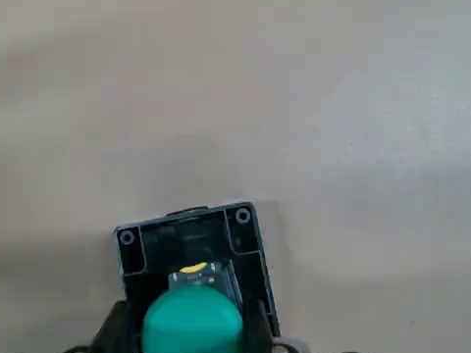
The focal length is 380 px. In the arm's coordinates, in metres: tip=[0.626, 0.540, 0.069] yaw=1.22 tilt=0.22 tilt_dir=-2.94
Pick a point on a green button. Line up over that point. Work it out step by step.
Green button: at (192, 339)
Spot straight below the gripper: (191, 314)
Gap right in the picture ~ 0.003 m
Gap up in the picture ~ -0.005 m
Picture right, in the arm's axes = (cos(yaw), sin(yaw)) = (cos(1.22), sin(1.22)) = (0.344, 0.939)
Picture up, in the arm's axes = (-sin(yaw), cos(yaw)) = (-0.939, 0.344)
Move = gap right * picture right + gap up * picture up = 0.003 * (0.344, 0.939) + (-0.005) * (-0.939, 0.344) = (0.006, 0.001) m
Target = tip + move = (0.626, 0.540) + (0.006, 0.001) = (0.632, 0.541) m
Distance to move = sqrt(0.006**2 + 0.001**2) = 0.006 m
Lined up before the move (within 0.02 m)? 0.006 < 0.02, so yes
